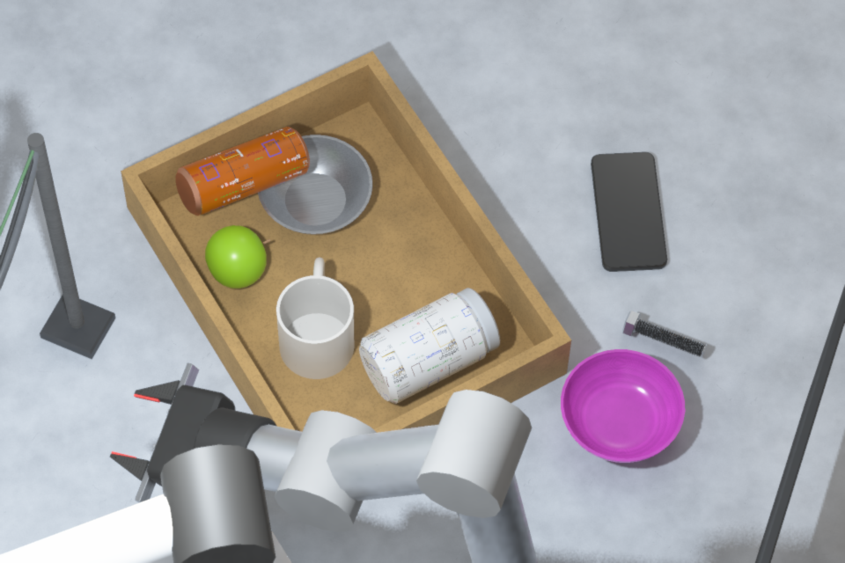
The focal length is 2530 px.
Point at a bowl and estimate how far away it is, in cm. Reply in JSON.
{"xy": [622, 405], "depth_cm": 256.6}
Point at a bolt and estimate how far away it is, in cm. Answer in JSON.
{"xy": [661, 334], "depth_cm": 259.0}
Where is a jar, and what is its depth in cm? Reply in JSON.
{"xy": [429, 345], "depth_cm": 251.8}
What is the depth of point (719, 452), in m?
2.547
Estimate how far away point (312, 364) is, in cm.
254.9
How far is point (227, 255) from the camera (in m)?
2.575
